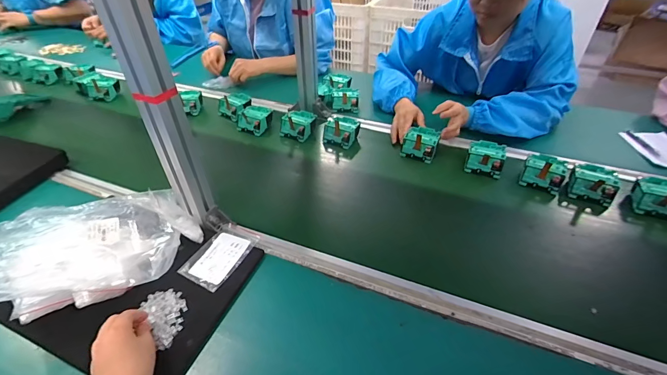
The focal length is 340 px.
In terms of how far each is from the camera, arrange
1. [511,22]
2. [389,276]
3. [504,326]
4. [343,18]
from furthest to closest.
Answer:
[343,18] > [511,22] > [389,276] > [504,326]

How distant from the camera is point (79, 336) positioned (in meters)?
0.466

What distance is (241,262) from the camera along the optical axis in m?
0.540

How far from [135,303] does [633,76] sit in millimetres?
2652

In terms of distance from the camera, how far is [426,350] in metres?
0.447

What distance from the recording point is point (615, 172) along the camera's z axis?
0.648 metres

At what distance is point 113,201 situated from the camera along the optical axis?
22.91 inches

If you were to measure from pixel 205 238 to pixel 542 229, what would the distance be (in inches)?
23.02

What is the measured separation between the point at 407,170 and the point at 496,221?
0.209m

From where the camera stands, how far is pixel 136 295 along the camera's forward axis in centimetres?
50.1

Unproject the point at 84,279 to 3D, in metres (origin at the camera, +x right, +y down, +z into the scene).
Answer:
(-0.341, 0.126, 0.461)

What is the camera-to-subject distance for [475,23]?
823mm

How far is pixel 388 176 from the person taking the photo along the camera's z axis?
75.9 cm

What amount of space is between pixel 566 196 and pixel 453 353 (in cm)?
40.8

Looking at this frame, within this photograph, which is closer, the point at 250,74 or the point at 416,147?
the point at 416,147

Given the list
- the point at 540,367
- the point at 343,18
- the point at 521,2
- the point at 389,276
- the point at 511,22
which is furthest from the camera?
the point at 343,18

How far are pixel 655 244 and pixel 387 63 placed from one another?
28.34 inches

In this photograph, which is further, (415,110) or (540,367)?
(415,110)

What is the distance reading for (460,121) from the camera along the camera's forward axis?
761 mm

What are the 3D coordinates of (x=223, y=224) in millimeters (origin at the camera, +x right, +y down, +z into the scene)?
(-199, 67, 609)

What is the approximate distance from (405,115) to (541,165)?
0.310m

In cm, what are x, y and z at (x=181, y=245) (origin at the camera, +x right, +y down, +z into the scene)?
(-25.1, 9.6, 55.6)

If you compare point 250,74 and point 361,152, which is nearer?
point 361,152
